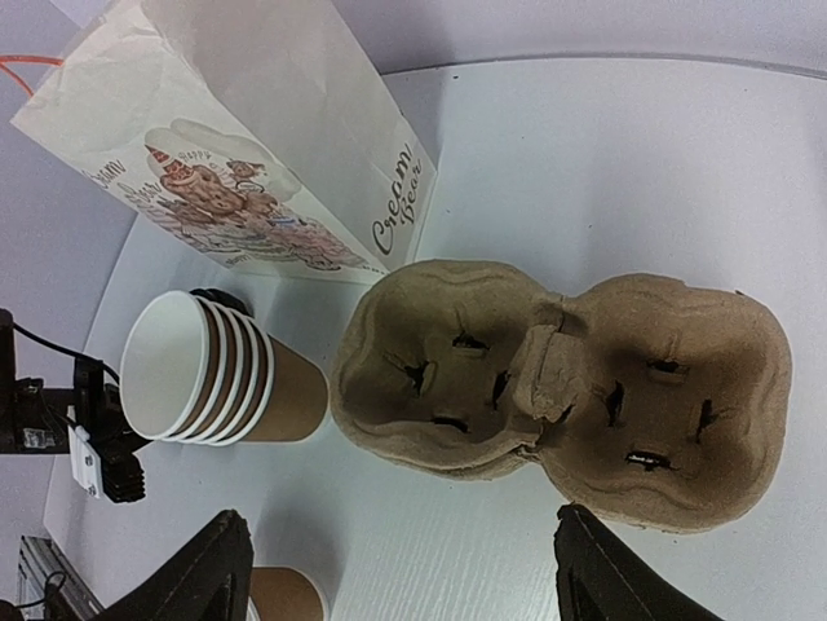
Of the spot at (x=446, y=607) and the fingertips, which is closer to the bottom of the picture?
The spot at (x=446, y=607)
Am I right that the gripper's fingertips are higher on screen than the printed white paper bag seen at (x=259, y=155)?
Nope
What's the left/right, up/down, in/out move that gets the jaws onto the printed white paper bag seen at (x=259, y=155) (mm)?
Left 72mm; up 66mm; forward 165mm
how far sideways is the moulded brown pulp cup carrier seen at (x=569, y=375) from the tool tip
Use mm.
Right 70mm
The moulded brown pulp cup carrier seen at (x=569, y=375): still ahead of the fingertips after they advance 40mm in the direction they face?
Yep
